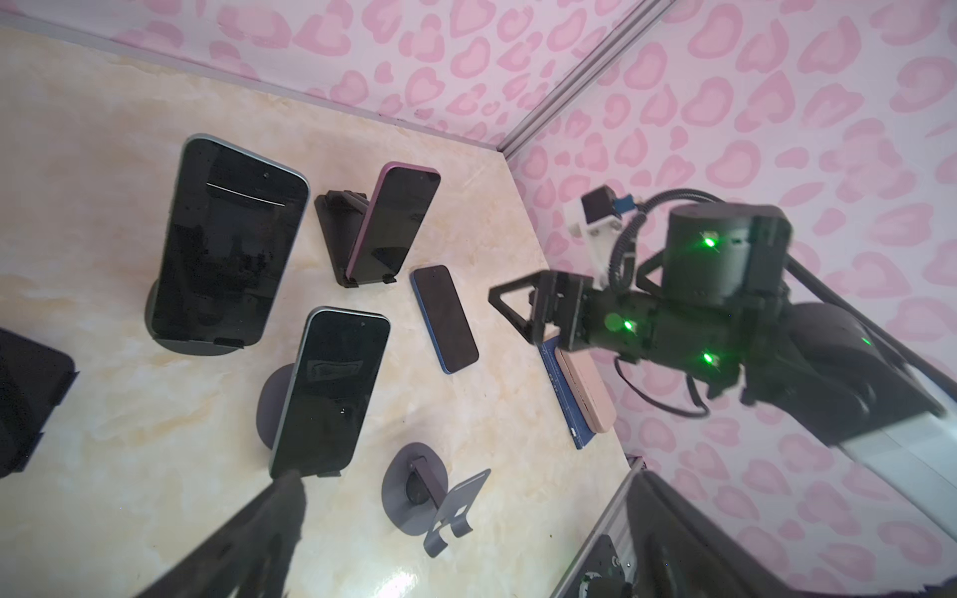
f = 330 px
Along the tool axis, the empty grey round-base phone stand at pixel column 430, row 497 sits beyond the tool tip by sixteen centimetres.
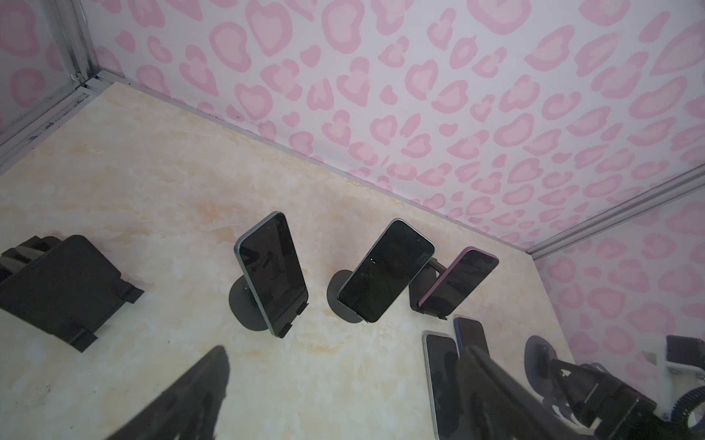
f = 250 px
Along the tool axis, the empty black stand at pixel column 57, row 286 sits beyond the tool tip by twelve centimetres.
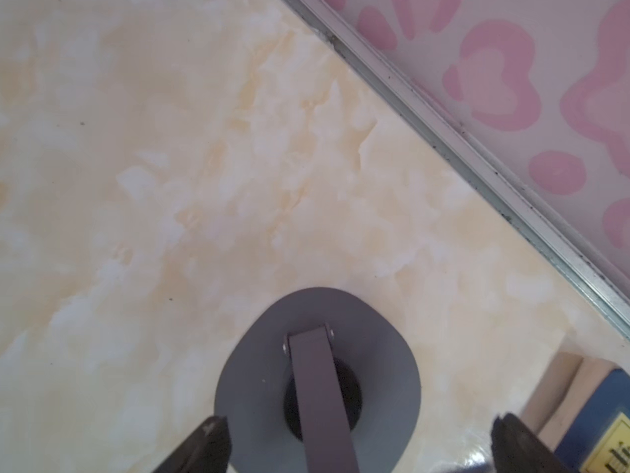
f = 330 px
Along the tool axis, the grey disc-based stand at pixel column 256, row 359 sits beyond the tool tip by five centimetres.
